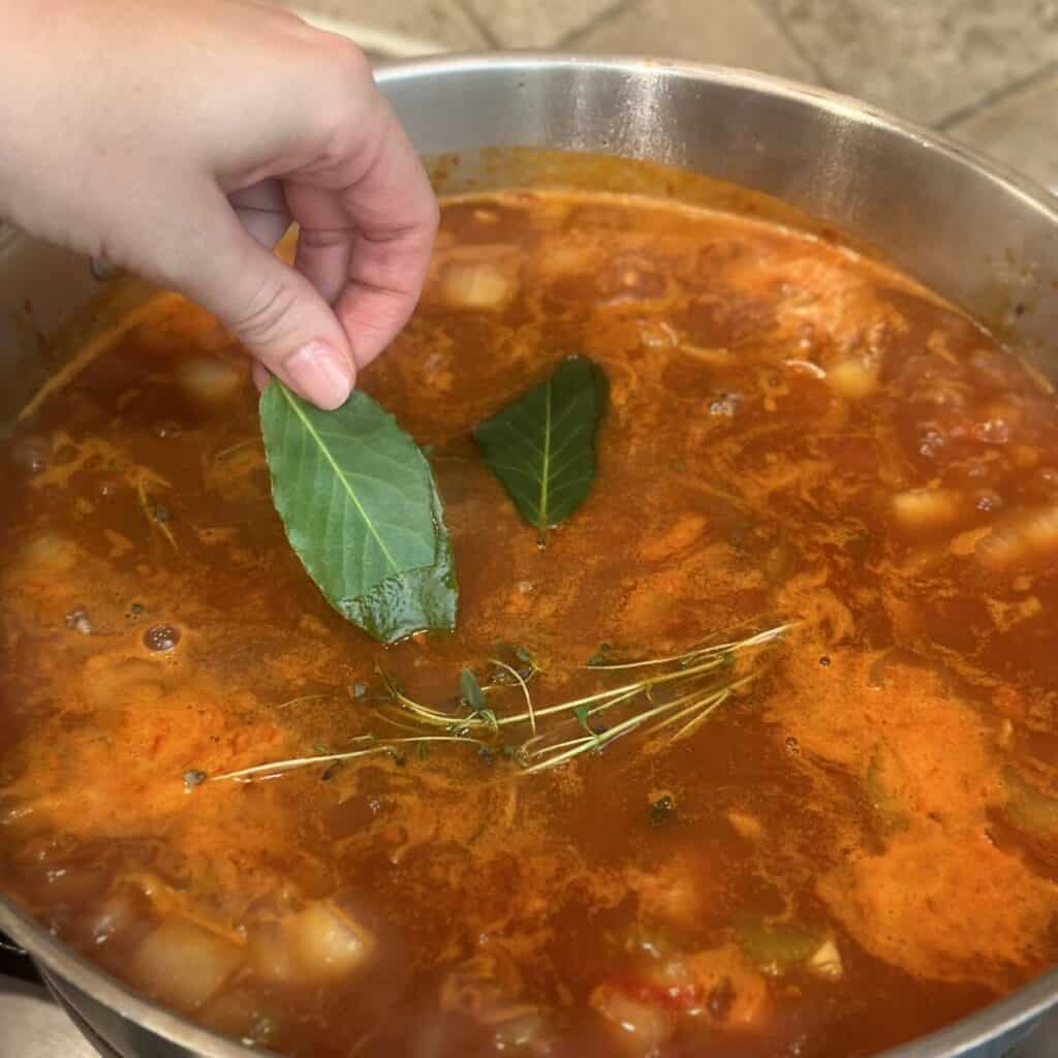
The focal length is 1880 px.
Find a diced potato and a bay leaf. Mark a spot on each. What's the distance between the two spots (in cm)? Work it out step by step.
Diced potato: at (312, 946), depth ≈ 40.3 cm
Bay leaf: at (360, 512), depth ≈ 43.7 cm
Difference in the image plane ≈ 9.4 cm
Depth difference = 43.7 - 40.3 = 3.4 cm
Distance = √(difference in the image plane² + depth difference²) = √(9.4² + 3.4²) = 10.0 cm
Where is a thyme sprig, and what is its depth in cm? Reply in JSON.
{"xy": [558, 723], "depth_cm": 43.6}
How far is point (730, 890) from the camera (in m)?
0.414
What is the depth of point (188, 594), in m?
0.463
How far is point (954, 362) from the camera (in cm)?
52.8
